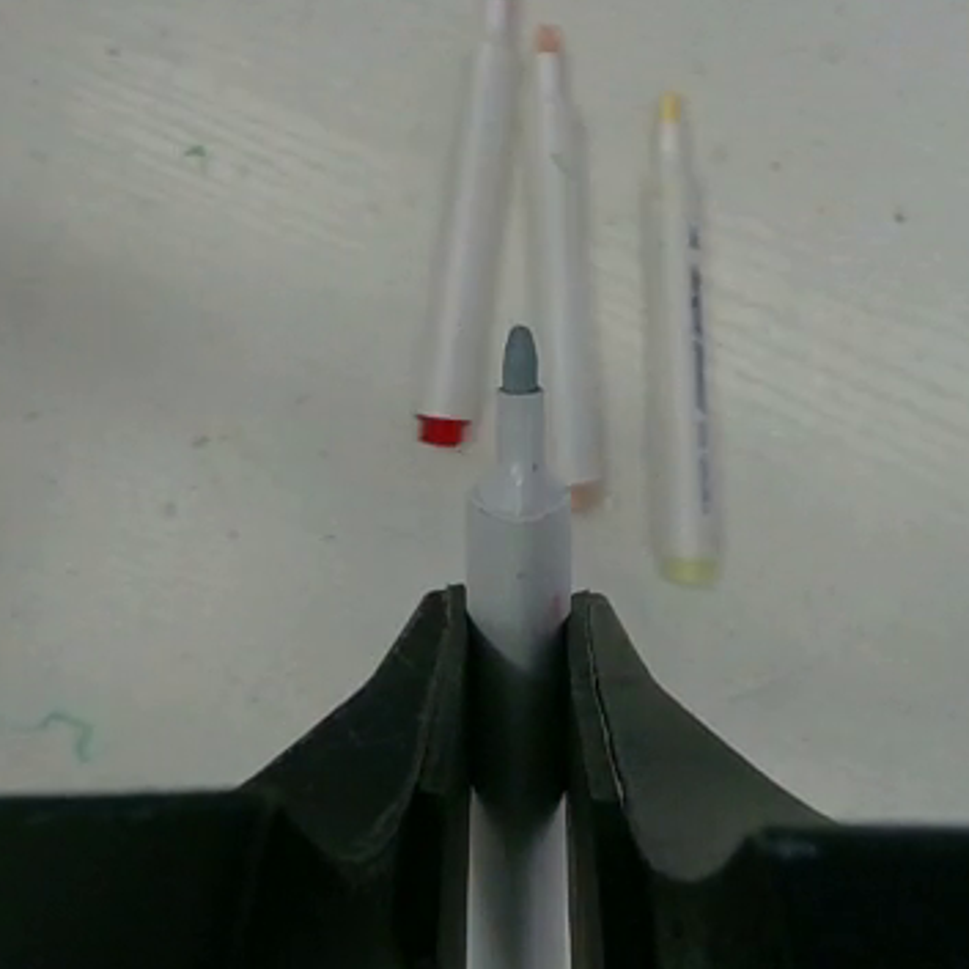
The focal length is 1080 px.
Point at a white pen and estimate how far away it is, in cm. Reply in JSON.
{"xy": [555, 226], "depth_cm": 24.6}
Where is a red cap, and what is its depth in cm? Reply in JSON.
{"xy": [440, 432], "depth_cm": 25.3}
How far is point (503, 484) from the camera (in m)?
0.12
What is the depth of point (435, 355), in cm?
25.2
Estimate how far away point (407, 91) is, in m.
0.26
